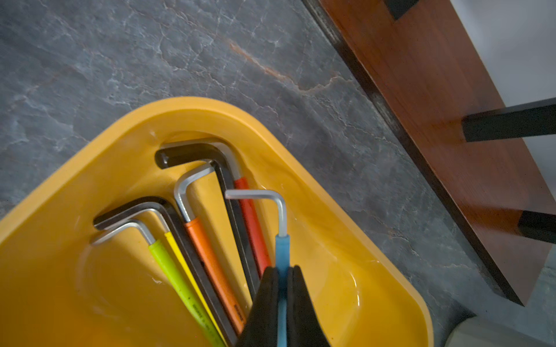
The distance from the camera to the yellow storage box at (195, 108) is 3.7 inches.
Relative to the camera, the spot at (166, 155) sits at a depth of 4.7 inches.
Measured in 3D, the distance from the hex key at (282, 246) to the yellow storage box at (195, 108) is 2.9 inches.
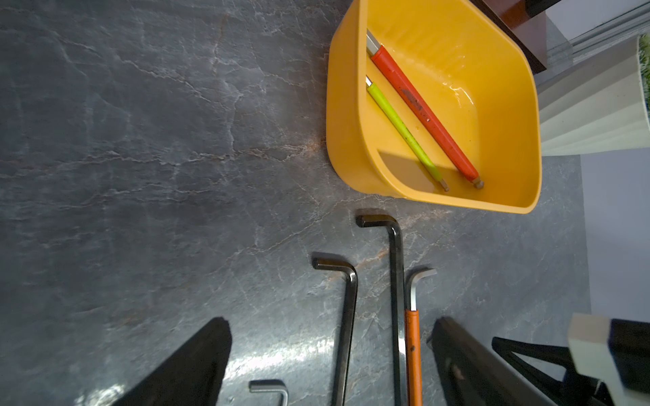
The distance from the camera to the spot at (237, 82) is 6.2 inches.
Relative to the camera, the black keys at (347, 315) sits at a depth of 7.2 inches.
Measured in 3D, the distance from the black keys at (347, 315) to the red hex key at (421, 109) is 7.8 inches.
